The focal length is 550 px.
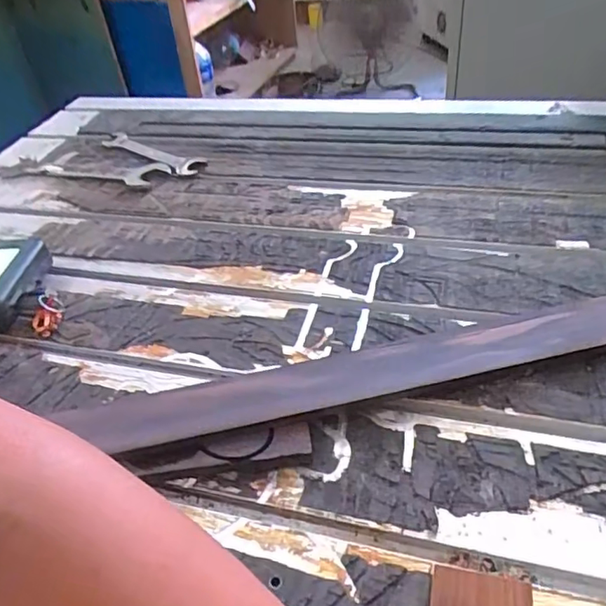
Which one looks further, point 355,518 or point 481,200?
point 481,200

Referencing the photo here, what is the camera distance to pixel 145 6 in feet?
7.001

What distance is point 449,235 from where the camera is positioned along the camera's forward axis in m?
0.542

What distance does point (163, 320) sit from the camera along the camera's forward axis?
0.489 meters

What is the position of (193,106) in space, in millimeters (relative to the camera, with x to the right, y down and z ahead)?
(-176, -316, 883)

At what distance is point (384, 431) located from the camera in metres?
0.375

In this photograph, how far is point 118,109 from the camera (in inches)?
35.03

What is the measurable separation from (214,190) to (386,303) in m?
0.290

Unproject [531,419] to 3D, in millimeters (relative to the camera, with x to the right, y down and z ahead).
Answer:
(156, 79, 374)

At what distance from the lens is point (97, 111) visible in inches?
35.22

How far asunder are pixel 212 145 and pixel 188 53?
1.702m

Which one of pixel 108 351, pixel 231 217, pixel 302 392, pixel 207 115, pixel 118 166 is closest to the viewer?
pixel 302 392

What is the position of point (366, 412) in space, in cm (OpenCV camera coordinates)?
(4.5, 7.8, 38.9)

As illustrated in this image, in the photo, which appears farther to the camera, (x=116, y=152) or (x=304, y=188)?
(x=116, y=152)

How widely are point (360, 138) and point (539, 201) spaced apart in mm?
255

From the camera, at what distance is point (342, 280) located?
1.663ft

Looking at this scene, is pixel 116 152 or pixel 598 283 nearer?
pixel 598 283

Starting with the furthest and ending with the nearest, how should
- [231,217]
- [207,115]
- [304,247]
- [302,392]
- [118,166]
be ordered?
[207,115] → [118,166] → [231,217] → [304,247] → [302,392]

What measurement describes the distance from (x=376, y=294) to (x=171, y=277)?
201 mm

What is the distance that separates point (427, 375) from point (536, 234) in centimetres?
23.1

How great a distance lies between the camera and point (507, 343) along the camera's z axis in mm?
404

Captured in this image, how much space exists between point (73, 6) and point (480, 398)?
245.0cm

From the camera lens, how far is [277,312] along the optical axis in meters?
0.481
